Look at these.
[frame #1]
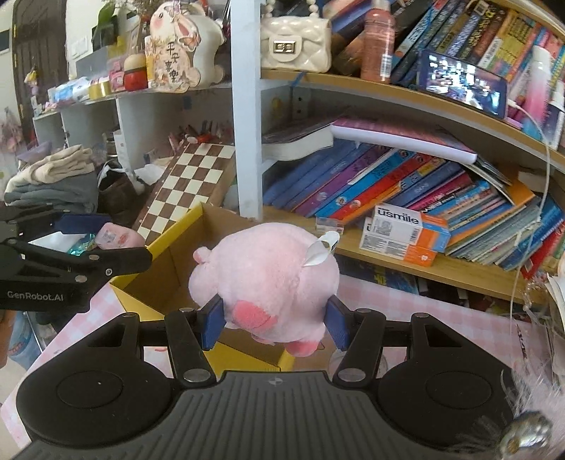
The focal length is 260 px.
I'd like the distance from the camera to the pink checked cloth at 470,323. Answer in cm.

around 36.2 cm

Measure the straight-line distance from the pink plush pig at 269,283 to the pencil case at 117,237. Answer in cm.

around 13.5 cm

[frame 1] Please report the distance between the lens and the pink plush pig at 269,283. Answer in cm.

around 11.3 cm

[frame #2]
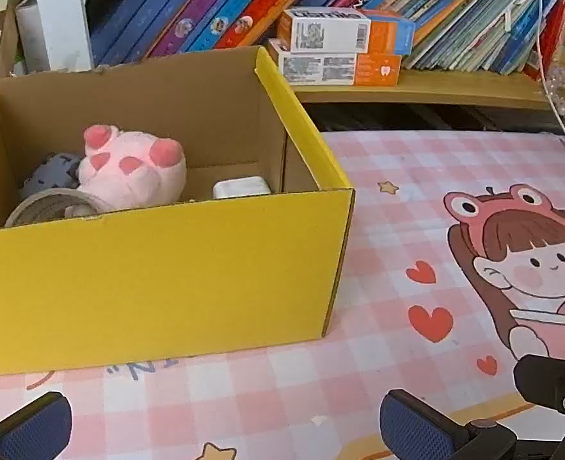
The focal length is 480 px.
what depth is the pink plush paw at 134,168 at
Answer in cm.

around 31.6 cm

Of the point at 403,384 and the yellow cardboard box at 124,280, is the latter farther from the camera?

no

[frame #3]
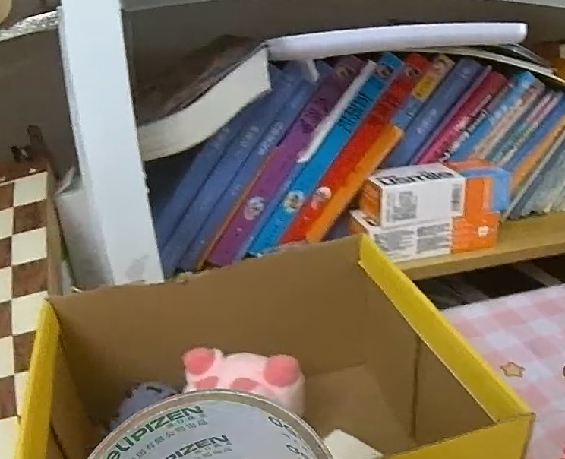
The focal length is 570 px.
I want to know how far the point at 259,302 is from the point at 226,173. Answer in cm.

around 15.9 cm

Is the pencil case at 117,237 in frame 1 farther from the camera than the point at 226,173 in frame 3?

no

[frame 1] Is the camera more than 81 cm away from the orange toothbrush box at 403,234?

no

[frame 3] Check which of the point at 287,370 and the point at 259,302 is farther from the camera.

the point at 259,302

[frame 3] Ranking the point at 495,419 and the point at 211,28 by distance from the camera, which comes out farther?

the point at 211,28

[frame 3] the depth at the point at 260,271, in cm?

around 39.8 cm

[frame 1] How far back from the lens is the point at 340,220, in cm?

around 50.3 cm

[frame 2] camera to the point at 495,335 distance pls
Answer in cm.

around 31.4 cm

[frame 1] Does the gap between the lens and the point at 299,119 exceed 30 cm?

yes

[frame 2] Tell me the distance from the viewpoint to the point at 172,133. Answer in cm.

around 40.5 cm

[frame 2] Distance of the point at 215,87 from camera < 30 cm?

no

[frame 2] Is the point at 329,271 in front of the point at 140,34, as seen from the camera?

yes

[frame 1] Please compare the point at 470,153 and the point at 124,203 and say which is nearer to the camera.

the point at 470,153

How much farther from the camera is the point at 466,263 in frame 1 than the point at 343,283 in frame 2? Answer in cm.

8.9 cm

